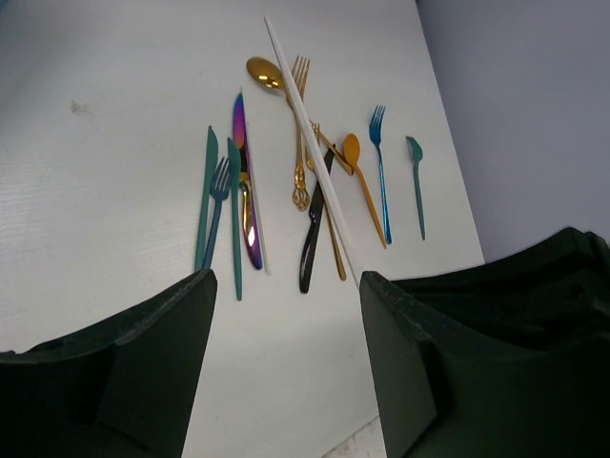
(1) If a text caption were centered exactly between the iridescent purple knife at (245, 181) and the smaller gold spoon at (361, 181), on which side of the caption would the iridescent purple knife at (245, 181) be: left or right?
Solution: Left.
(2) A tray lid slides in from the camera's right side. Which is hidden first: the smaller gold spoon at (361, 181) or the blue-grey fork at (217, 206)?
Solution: The smaller gold spoon.
